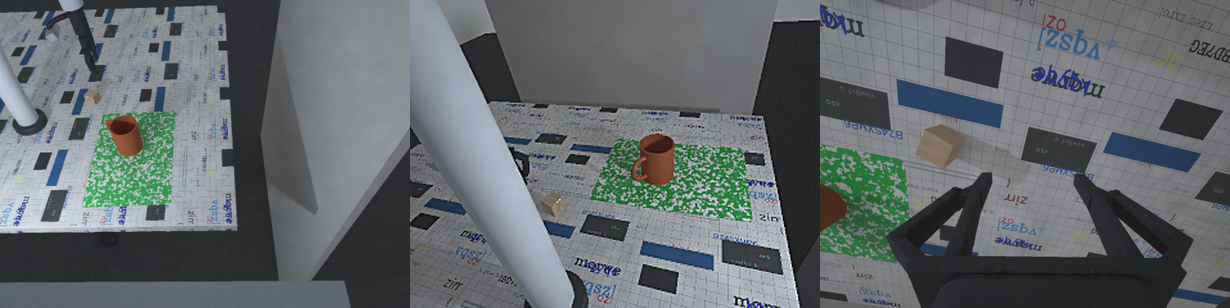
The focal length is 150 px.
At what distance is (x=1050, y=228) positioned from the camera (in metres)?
0.22

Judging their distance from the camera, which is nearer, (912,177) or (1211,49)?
(1211,49)

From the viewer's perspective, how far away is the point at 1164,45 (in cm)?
13.9

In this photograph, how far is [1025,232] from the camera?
22.7cm

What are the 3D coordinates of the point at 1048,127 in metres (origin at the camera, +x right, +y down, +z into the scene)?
(0.027, -0.030, 0.169)

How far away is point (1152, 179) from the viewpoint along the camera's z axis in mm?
190

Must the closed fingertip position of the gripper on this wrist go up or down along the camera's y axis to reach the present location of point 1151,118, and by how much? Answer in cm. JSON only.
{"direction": "up", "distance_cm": 6.3}

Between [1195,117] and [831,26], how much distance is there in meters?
0.38

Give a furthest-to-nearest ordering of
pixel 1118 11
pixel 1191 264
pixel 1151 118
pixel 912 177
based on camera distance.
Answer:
pixel 1191 264 → pixel 912 177 → pixel 1151 118 → pixel 1118 11

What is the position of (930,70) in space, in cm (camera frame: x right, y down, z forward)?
(-9.7, -8.6, 15.0)

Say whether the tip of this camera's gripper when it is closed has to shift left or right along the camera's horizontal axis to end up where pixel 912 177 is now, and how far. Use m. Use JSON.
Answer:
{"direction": "left", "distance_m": 0.159}

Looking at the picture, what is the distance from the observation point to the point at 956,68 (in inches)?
5.87

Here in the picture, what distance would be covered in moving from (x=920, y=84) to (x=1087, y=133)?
19.0 centimetres

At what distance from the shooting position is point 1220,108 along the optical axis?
158mm

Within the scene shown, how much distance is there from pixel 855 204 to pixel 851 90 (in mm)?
164

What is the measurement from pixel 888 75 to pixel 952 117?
0.244 feet

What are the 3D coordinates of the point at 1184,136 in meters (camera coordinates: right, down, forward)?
(0.185, -0.021, 0.169)

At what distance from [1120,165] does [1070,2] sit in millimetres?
176

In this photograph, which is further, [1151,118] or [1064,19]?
[1151,118]

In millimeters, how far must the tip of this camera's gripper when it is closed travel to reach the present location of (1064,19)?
149

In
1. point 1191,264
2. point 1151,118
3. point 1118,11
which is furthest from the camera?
point 1191,264

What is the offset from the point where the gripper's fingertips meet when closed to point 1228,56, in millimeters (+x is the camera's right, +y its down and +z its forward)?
(188, -117, 2)

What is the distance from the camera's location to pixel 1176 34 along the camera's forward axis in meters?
0.14

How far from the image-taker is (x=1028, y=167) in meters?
0.19

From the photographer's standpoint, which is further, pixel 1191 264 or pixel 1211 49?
pixel 1191 264

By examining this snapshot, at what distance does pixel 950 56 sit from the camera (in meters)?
0.15

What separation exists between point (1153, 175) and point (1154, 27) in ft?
0.52
